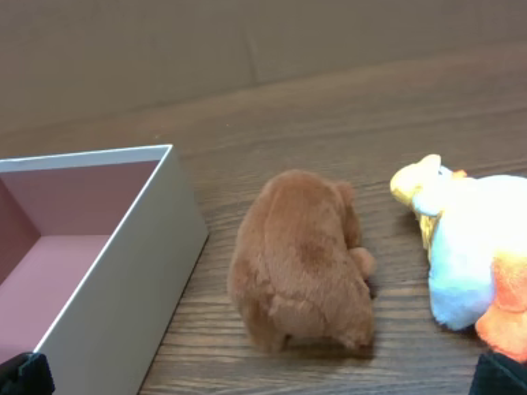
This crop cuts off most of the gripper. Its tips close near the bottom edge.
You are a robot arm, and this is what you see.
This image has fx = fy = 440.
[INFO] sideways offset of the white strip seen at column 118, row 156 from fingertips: Left: 0.110m
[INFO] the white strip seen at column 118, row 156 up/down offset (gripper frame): Down: 0.030m
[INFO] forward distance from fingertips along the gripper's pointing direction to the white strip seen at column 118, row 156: 0.265m
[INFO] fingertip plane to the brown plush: 0.134m
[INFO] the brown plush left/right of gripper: Right
